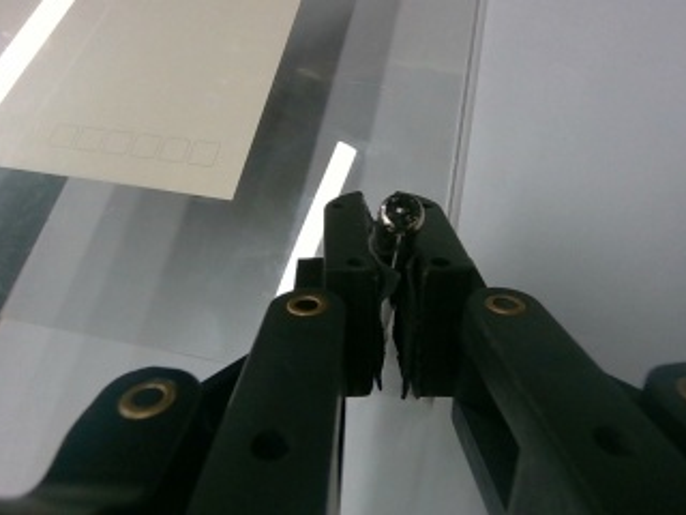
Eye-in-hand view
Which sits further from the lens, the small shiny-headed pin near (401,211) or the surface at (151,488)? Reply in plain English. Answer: Given the surface at (151,488) and the small shiny-headed pin near (401,211), the farther one from the lens is the small shiny-headed pin near (401,211).
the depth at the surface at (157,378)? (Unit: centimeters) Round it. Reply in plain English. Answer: The surface at (157,378) is at a depth of 6 cm.
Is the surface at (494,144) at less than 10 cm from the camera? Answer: no
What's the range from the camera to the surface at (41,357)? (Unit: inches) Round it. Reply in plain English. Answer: The surface at (41,357) sits 11 in from the camera.
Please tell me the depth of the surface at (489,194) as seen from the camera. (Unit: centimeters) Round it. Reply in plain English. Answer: The distance from the camera to the surface at (489,194) is 13 cm.
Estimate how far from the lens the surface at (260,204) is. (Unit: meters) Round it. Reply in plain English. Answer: The range from the camera to the surface at (260,204) is 0.20 m.
